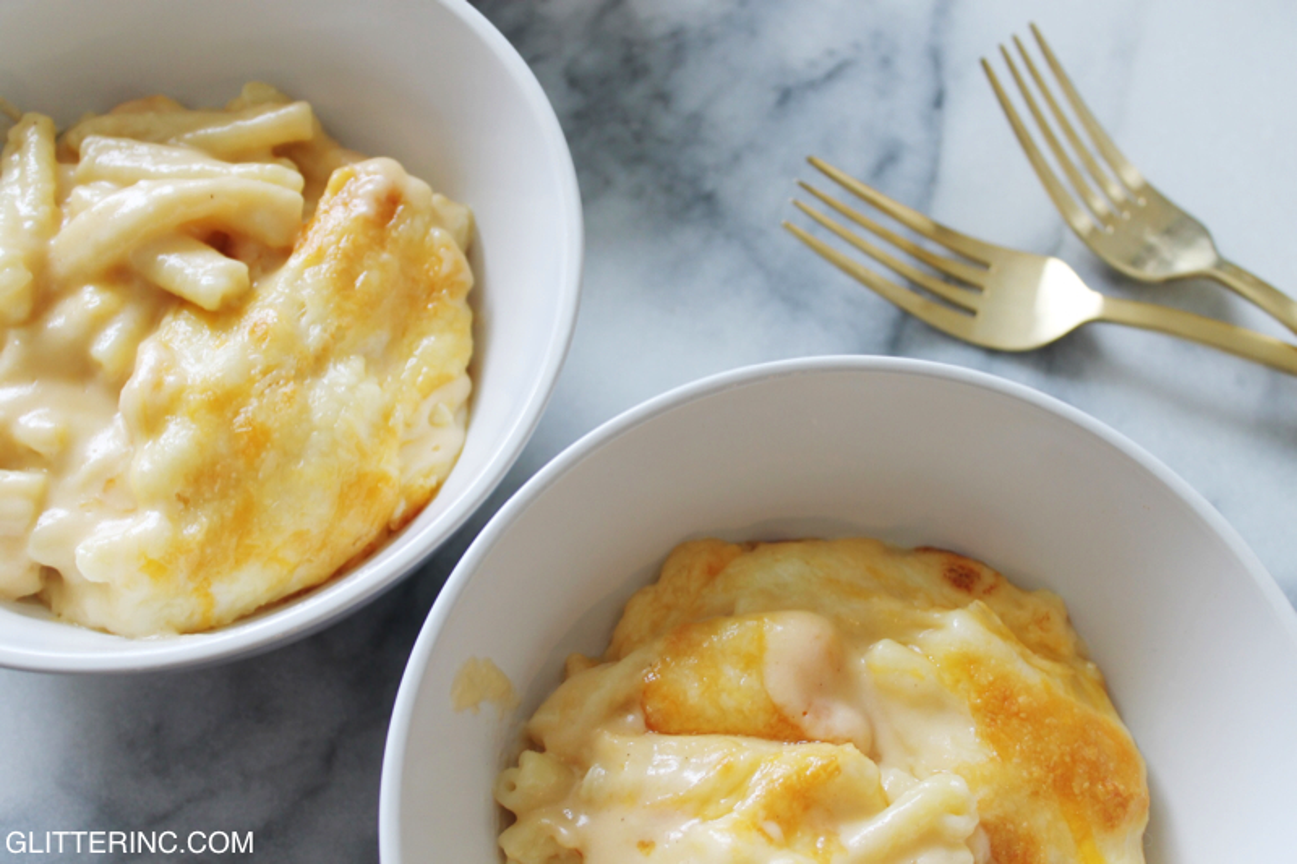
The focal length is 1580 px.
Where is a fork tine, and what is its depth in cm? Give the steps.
Location: (890, 289)
Opposite edges: (783, 226), (968, 333)
Size in pixels = √((968 − 783)² + (333 − 226)²) = 214 px
Physical size ≈ 4.6 cm
Distance from the camera = focal length × physical size / size in pixels = 1580 × 4.6 / 214 = 34.0 cm
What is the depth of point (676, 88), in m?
0.361
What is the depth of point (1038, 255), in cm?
34.5
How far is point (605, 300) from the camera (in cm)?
34.2
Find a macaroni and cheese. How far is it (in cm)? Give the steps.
Location: (827, 720)
Opposite edges: (530, 725), (1119, 720)
Size in pixels = √((1119 − 530)² + (725 − 720)²) = 589 px
Physical size ≈ 10.0 cm
Distance from the camera = focal length × physical size / size in pixels = 1580 × 10.0 / 589 = 26.8 cm
